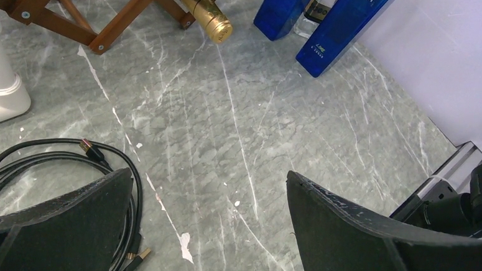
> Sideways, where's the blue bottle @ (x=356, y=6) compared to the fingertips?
For the blue bottle @ (x=356, y=6): 215 mm to the right.
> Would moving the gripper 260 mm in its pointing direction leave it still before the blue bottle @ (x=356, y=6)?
Yes
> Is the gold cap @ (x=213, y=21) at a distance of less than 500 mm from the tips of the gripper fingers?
Yes
